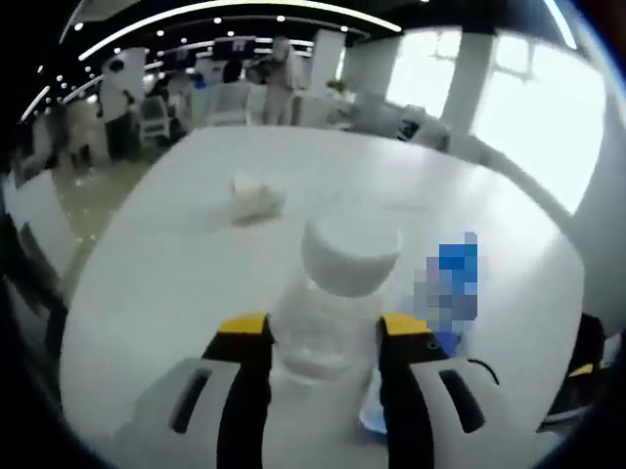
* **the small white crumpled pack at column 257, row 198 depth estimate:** 32.4cm
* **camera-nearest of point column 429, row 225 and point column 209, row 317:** point column 209, row 317
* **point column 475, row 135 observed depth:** 189.3cm
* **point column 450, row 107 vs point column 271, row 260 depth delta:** 186.5cm
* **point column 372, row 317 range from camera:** 22.7cm
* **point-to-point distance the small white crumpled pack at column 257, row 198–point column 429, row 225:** 34.7cm
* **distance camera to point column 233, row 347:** 7.1cm
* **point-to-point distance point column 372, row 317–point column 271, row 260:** 14.8cm
